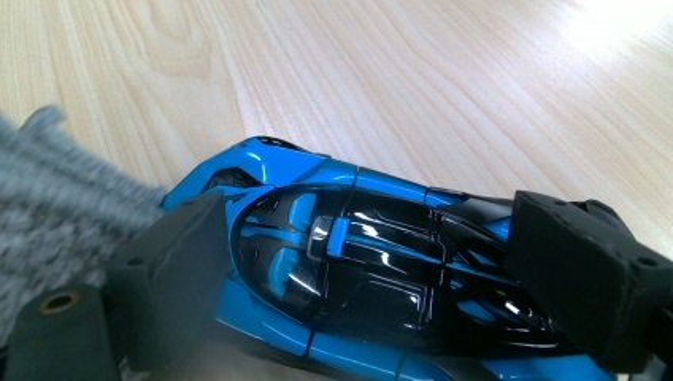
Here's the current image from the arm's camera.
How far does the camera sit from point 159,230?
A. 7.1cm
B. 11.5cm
A
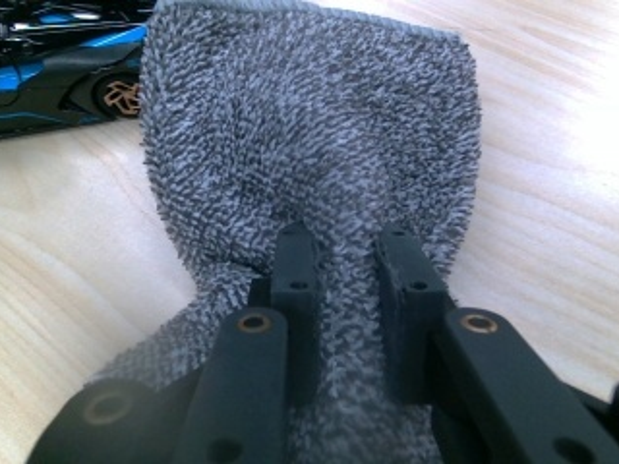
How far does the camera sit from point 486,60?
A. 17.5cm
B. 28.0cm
A
